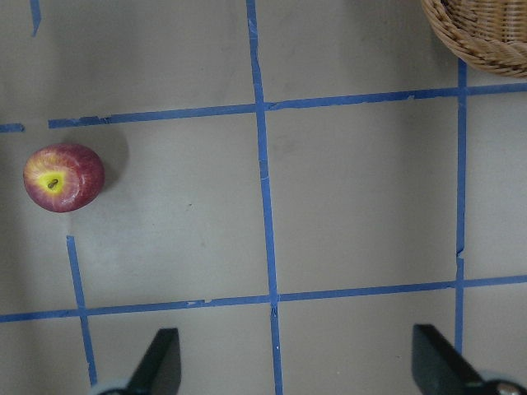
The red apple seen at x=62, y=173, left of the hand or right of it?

left

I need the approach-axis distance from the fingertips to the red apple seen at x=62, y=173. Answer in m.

0.241 meters

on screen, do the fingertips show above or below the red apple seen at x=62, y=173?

below

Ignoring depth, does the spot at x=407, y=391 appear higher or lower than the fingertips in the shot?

lower

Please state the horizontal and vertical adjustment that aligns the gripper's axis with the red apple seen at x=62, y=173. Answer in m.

left by 0.221 meters, up by 0.056 meters

